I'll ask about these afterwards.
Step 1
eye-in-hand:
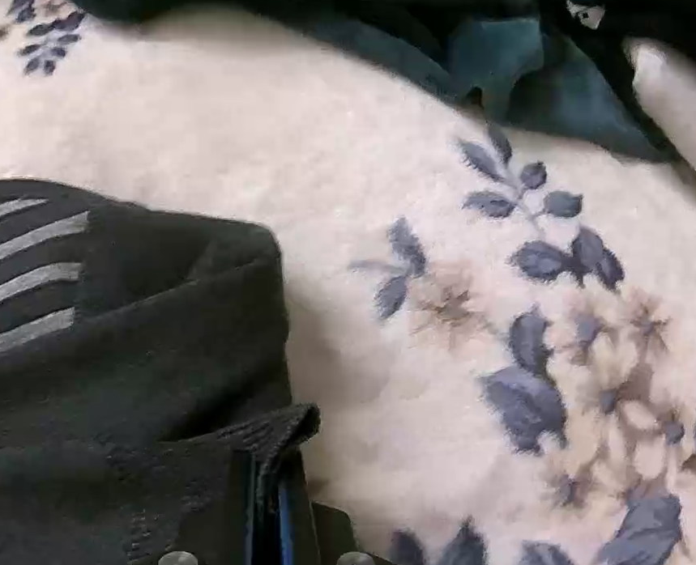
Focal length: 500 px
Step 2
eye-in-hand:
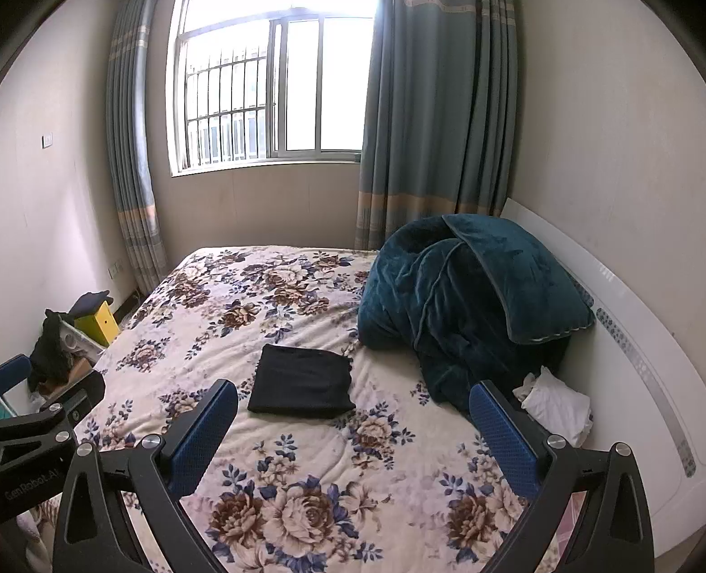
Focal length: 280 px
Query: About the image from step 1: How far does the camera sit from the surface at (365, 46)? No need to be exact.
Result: 23 cm
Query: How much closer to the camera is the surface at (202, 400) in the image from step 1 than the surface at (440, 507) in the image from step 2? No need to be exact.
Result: 36 cm
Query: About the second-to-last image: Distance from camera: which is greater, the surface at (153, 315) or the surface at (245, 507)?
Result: the surface at (153, 315)
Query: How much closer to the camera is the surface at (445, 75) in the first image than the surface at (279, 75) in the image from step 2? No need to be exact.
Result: 106 cm
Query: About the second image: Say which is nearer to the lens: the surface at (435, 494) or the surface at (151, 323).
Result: the surface at (435, 494)
